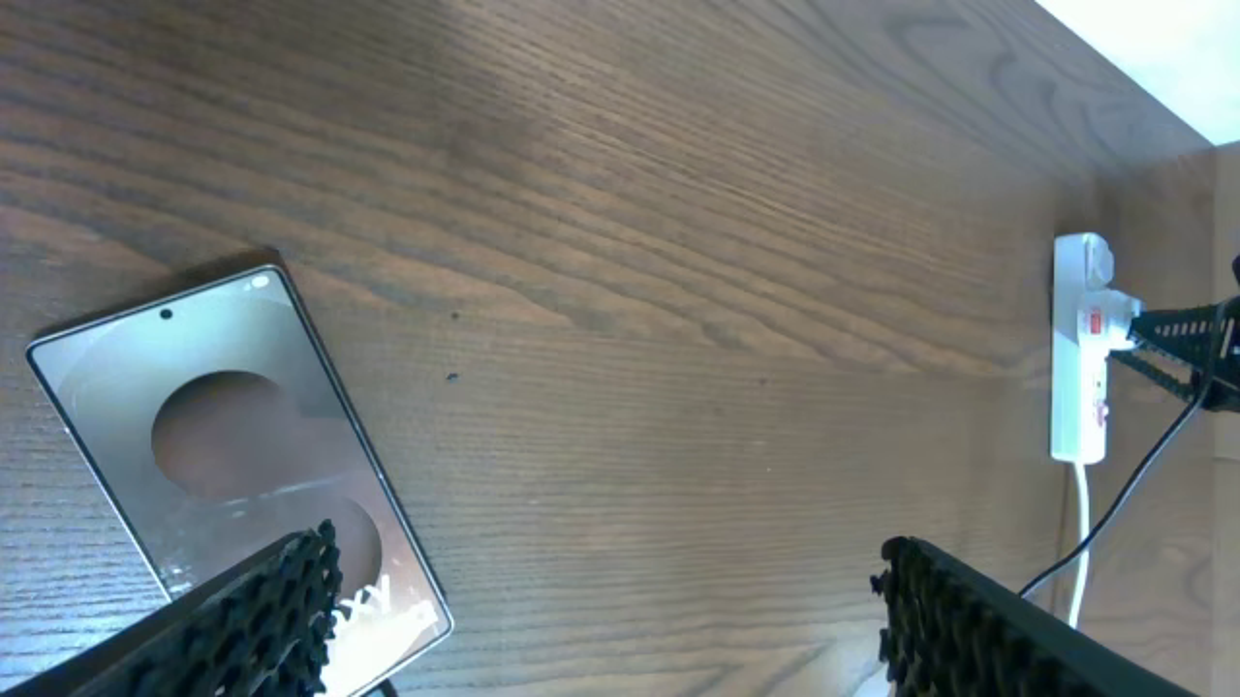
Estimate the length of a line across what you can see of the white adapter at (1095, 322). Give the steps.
Physical span ~ 20.6 cm
Opposite edges: (1094, 461), (1097, 235)
Span in pixels = sqrt((1097 - 1094)**2 + (461 - 235)**2) = 226 px
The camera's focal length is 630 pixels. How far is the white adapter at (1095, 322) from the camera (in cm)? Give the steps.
Distance = focal length * physical span / span in pixels = 630 * 20.6 / 226 = 57.4 cm
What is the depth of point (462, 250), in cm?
27.5
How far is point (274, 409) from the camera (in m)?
0.23
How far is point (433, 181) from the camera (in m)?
0.27
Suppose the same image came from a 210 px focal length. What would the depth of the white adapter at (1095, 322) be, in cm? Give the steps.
Distance = focal length * physical span / span in pixels = 210 * 20.6 / 226 = 19.1 cm
